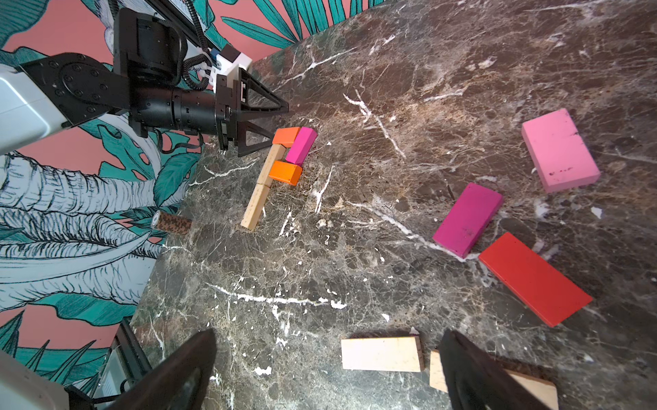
foreground pick, the surface at <145, 331> vs the surface at <377, 39>: the surface at <377, 39>
the surface at <317, 69> camera depth: 44.3 centimetres
the surface at <598, 86> distance from viewpoint: 19.3 centimetres
camera distance the surface at <225, 250> minus the surface at <127, 62>: 14.9 centimetres
range to the surface at <555, 311>: 15.7 centimetres
estimated 3D distance, the surface at <225, 250> to the surface at <317, 69>: 36.7 centimetres
direct distance the surface at <145, 331>–the surface at <598, 86>: 78.5 centimetres
